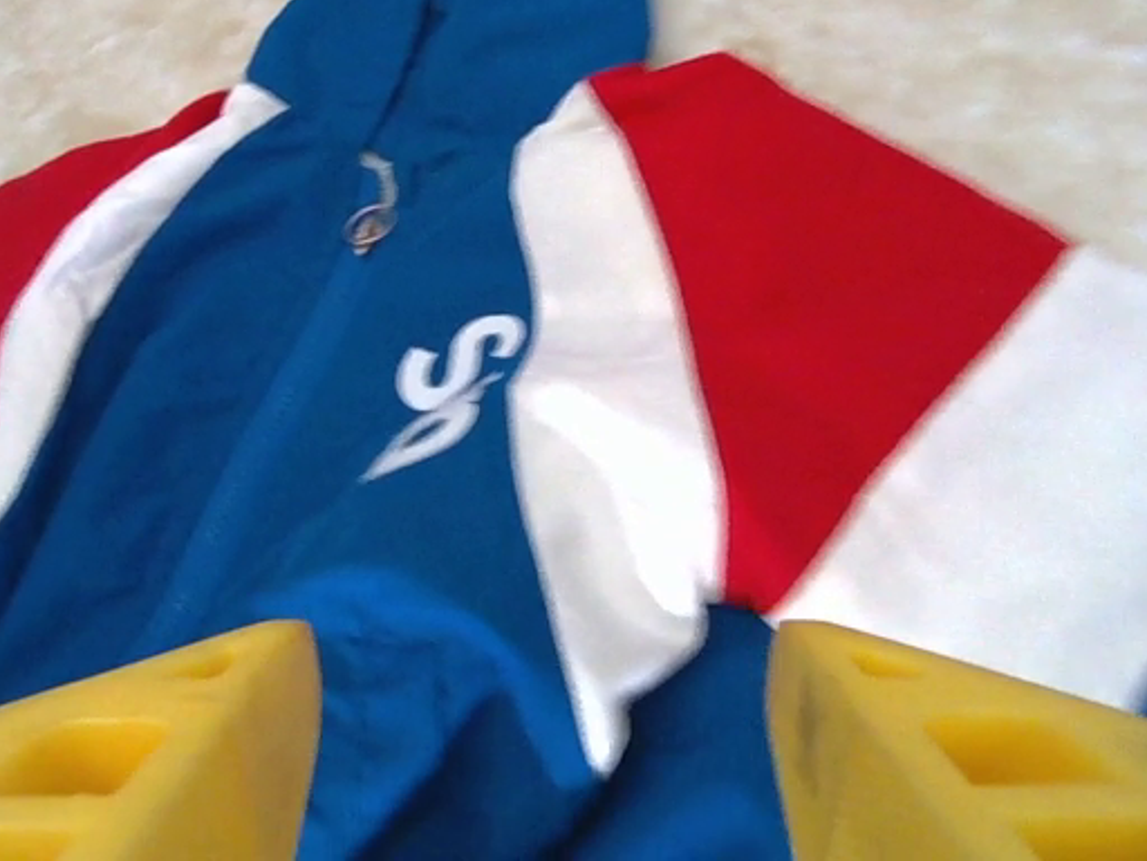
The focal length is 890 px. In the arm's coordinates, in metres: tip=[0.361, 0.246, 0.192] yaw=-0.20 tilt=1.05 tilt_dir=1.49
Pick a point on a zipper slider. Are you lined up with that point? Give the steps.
Zipper slider: pixel (370, 223)
Where the gripper would land if lowered straight down: (661, 805)
Error right in the picture ≈ -0.103 m
Error up in the picture ≈ 0.214 m
Picture right, in the arm's axes = (cos(yaw), sin(yaw)) = (cos(-0.20), sin(-0.20)) = (0.980, -0.199)
Picture up, in the arm's axes = (-sin(yaw), cos(yaw)) = (0.199, 0.980)
Move = error right · picture right + error up · picture up = -0.103 · (0.980, -0.199) + 0.214 · (0.199, 0.980) = (-0.058, 0.230) m
New position = tip + move = (0.361, 0.246) + (-0.058, 0.230) = (0.303, 0.476) m
Length of the move = √((-0.058)² + 0.230²) = 0.237 m
Lined up (within 0.02 m)? 0.237 ≥ 0.02, so no
